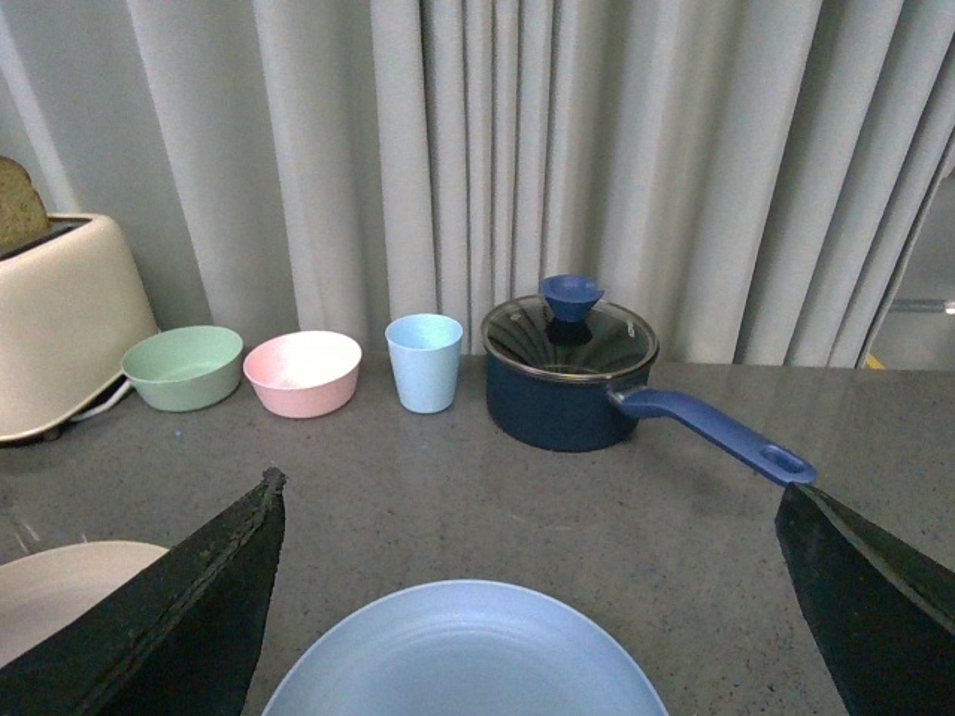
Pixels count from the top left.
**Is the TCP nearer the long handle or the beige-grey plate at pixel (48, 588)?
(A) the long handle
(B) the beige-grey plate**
(A)

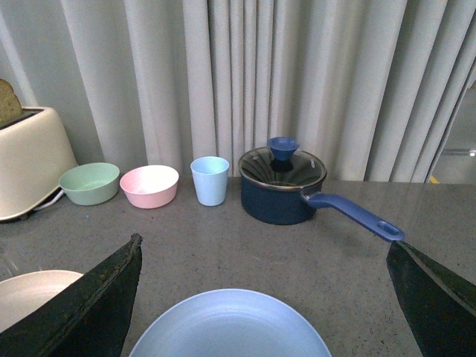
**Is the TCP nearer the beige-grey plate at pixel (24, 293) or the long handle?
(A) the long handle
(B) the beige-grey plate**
(A)

